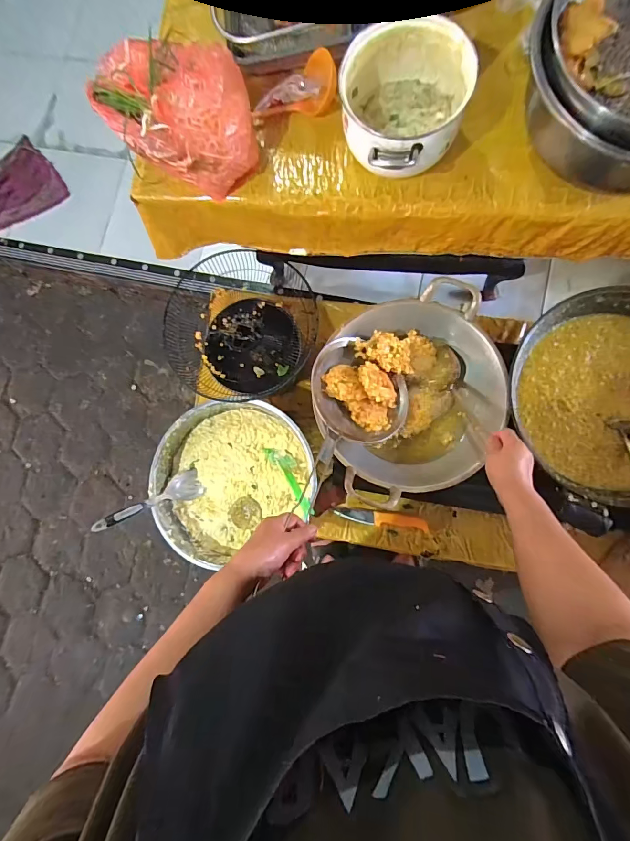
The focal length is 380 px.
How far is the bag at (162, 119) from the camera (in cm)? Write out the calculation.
Opposite edges: (88, 99), (249, 99)
Actual size across the view ~ 26.3 cm
Size in the image = 249 - 88 = 161 px
Depth = focal length * actual size / size in the image = 380 * 26.3 / 161 = 62.1 cm
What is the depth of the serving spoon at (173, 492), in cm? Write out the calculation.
Opposite edges: (91, 528), (201, 483)
Actual size across the view ~ 27.2 cm
Size in the image = sqrt((201 - 91)**2 + (528 - 483)**2) = 119 px
Depth = focal length * actual size / size in the image = 380 * 27.2 / 119 = 86.9 cm
